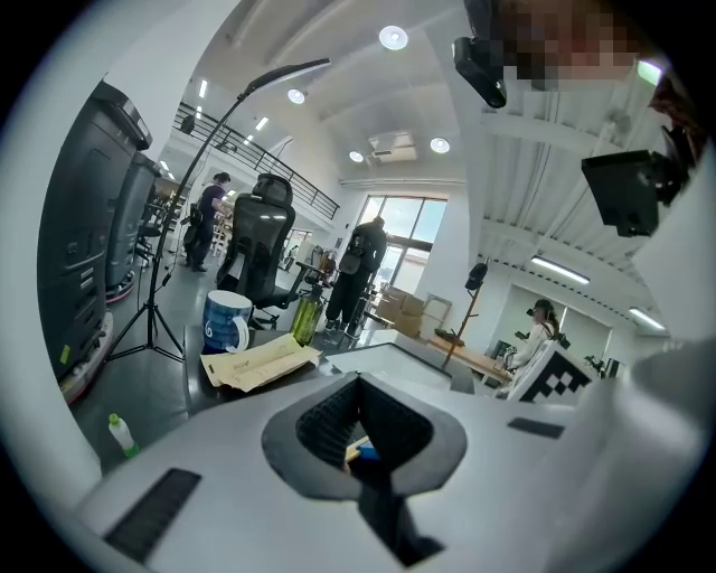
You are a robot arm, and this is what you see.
The distance between the lens and the spot at x=396, y=249 is 19 feet.
The spot at x=207, y=241 and the spot at x=248, y=208 differ in depth, and the closer of them is the spot at x=248, y=208.
The z-distance from the camera to the spot at x=275, y=152 is 16 feet.
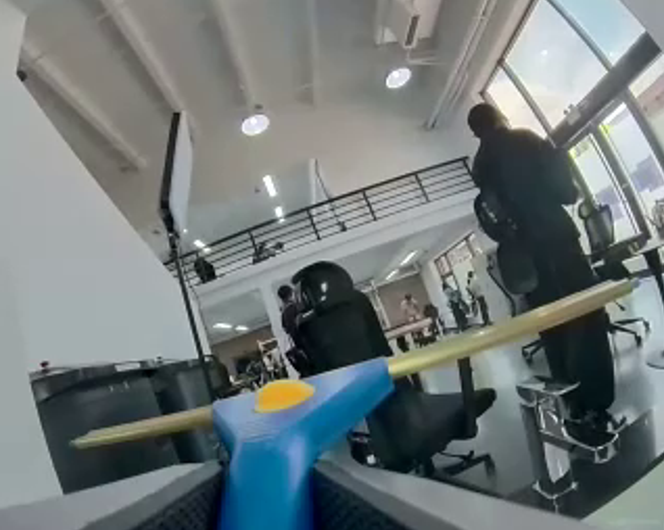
The distance between the lens and the spot at x=447, y=53 is 18 feet.
The spot at x=358, y=357 and the spot at x=299, y=36 differ in depth, and the closer of them is the spot at x=358, y=357.
The z-distance from the camera to the spot at x=314, y=293 is 4 feet.
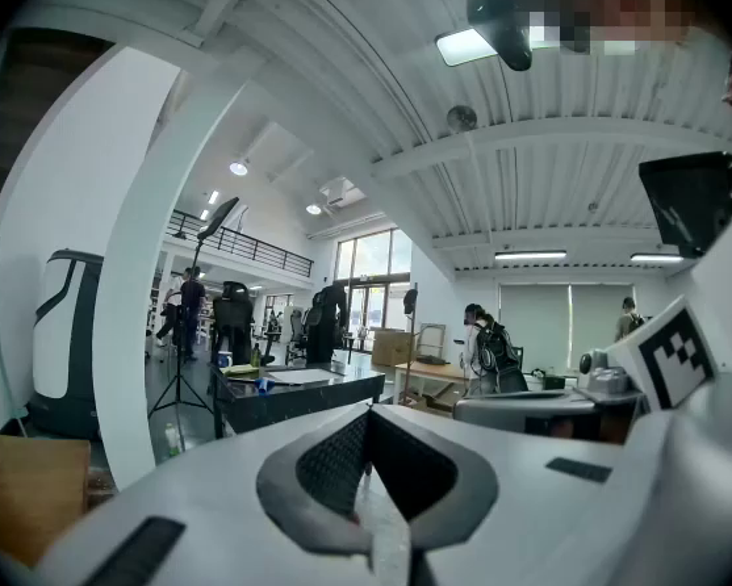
The distance between the lens and the spot at x=523, y=225 is 8 feet.
The spot at x=250, y=230 and the spot at x=450, y=351 differ in depth, and the closer of them is the spot at x=450, y=351.
The z-distance from the camera to the spot at x=482, y=283 is 15 feet.
